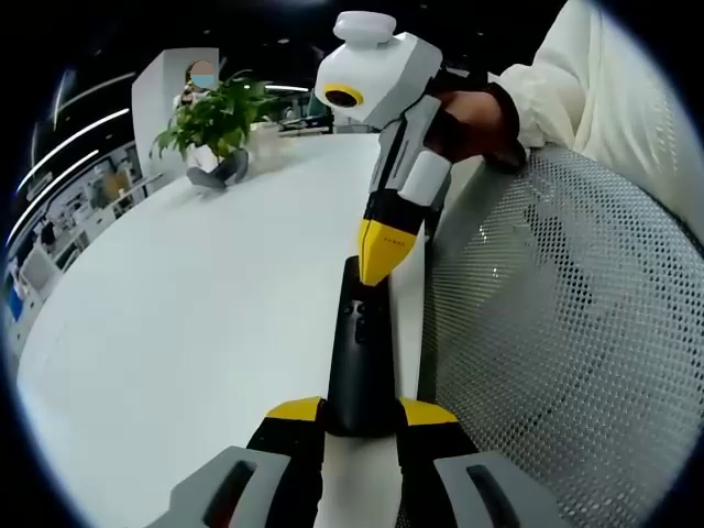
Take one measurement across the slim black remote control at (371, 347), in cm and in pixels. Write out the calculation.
True span: about 3.6 cm
Opposite edges: (333, 347), (392, 347)
Apparent span = 392 - 333 = 59 px
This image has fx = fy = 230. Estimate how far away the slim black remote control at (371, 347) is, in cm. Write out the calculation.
Distance = focal length * true span / apparent span = 230 * 3.6 / 59 = 14.0 cm
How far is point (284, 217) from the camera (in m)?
0.309
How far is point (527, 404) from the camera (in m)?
0.094
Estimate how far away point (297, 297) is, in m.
0.189
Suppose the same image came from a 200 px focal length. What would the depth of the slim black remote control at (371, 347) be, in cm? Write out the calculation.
Distance = focal length * true span / apparent span = 200 * 3.6 / 59 = 12.2 cm
